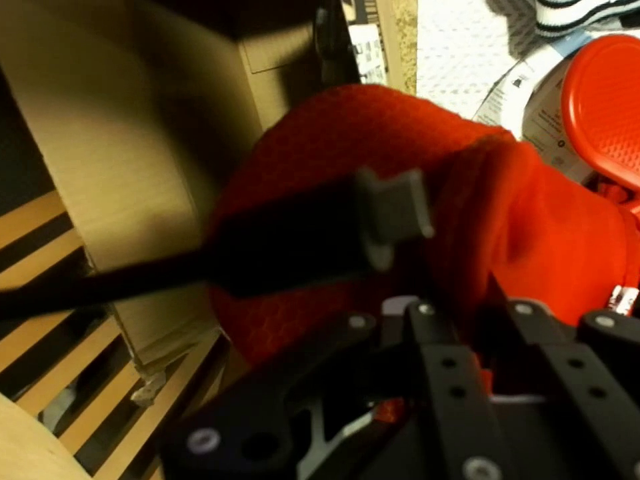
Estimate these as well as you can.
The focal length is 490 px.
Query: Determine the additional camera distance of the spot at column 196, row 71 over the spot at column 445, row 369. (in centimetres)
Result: approx. 31.0 centimeters
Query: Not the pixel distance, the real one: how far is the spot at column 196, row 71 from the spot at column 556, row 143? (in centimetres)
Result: approx. 32.3 centimeters
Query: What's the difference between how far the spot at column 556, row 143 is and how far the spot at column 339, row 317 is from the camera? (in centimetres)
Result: approx. 31.6 centimeters
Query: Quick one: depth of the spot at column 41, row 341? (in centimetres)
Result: approx. 63.3 centimeters
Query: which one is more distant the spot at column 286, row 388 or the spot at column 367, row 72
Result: the spot at column 367, row 72
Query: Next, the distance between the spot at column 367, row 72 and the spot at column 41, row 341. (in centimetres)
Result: approx. 57.2 centimeters
